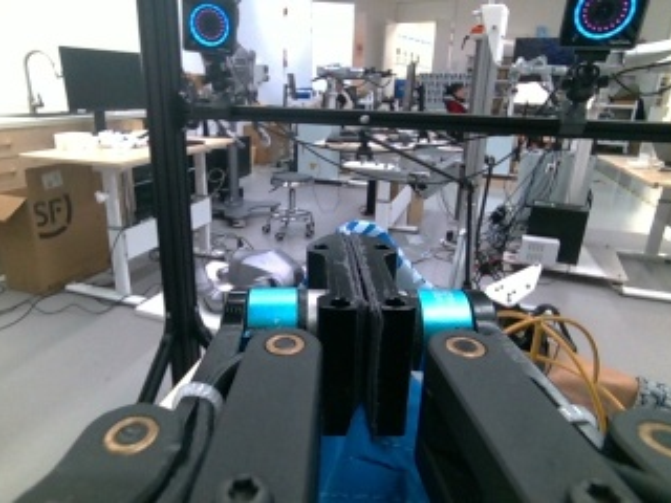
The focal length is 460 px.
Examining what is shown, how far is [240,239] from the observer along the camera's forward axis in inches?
124.56

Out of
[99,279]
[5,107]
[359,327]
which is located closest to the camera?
[359,327]

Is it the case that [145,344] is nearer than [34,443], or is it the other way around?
[34,443]

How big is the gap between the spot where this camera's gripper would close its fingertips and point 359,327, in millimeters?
28

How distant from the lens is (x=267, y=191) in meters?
4.199

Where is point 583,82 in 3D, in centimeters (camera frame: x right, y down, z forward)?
(49.6, -33.9, 94.3)

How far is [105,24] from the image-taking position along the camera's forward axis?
340.5 cm

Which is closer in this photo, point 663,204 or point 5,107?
point 5,107

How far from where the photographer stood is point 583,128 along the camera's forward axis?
0.999 meters

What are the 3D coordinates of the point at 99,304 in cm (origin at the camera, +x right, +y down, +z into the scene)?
(-116.5, 26.3, 216.2)

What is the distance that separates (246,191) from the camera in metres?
4.177

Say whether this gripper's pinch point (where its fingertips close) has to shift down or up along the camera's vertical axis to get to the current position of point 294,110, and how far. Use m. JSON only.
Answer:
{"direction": "up", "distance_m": 0.361}

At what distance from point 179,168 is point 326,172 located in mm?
3700

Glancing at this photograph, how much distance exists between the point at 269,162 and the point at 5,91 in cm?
290.1

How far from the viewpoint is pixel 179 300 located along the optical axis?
1.417m

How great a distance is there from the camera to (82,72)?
2592 mm

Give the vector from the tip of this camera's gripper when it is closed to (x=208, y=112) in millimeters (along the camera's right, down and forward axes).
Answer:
(-351, -390, 1112)

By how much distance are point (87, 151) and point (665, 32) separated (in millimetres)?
5162

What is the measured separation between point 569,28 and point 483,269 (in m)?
1.931

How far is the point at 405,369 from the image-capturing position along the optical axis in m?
0.085

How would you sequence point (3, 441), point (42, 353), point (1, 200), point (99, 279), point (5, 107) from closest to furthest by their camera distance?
point (3, 441)
point (42, 353)
point (1, 200)
point (99, 279)
point (5, 107)

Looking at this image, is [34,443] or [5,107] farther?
[5,107]

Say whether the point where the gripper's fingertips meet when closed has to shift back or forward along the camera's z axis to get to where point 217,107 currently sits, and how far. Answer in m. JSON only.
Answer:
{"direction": "forward", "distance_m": 1.094}

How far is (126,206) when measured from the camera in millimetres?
2155

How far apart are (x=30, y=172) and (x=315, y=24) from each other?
4000mm

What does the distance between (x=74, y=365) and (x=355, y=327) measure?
6.354ft

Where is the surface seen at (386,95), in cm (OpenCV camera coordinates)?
(53.7, -166.9, 489.9)
